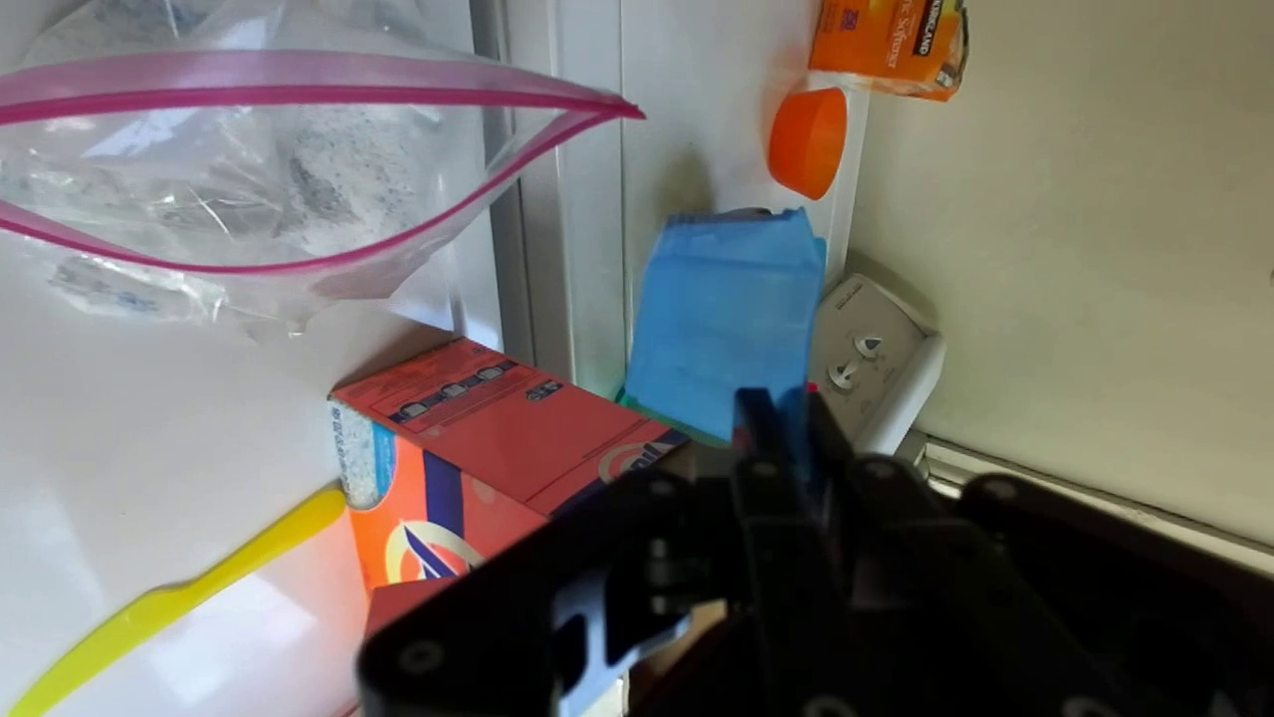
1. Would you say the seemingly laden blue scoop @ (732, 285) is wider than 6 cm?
Nope.
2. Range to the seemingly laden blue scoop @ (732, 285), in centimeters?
About 17.8 cm.
